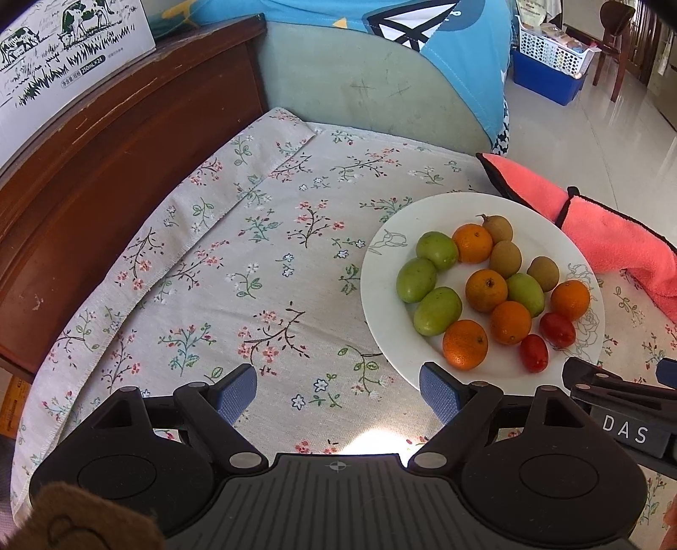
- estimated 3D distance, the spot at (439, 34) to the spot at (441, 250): 238 millimetres
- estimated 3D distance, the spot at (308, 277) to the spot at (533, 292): 174 millimetres
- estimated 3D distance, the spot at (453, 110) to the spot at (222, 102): 273 millimetres
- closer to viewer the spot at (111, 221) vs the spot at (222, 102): the spot at (111, 221)
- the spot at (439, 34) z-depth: 233 millimetres
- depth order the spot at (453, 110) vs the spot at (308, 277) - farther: the spot at (453, 110)
